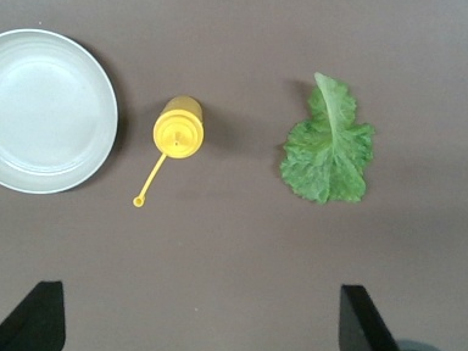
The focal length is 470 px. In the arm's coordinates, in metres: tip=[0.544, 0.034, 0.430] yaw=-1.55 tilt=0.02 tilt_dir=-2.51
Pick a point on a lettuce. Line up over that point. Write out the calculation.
Lettuce: pixel (328, 145)
Where the gripper would land: (220, 125)
Offset right in the picture ≈ 0.132 m
Offset up in the picture ≈ -0.025 m
Picture right, in the arm's axes = (cos(yaw), sin(yaw)) = (cos(-1.55), sin(-1.55)) = (0.021, -1.000)
Picture up, in the arm's axes = (-sin(yaw), cos(yaw)) = (1.000, 0.021)
Move = offset right * picture right + offset up * picture up = 0.132 * (0.021, -1.000) + (-0.025) * (1.000, 0.021) = (-0.022, -0.133) m
Target = tip + move = (0.544, 0.034) + (-0.022, -0.133) = (0.522, -0.099) m
Length of the move = sqrt((-0.022)^2 + (-0.133)^2) = 0.135 m
Lined up before moving (within 0.02 m)? 0.135 >= 0.02, so no
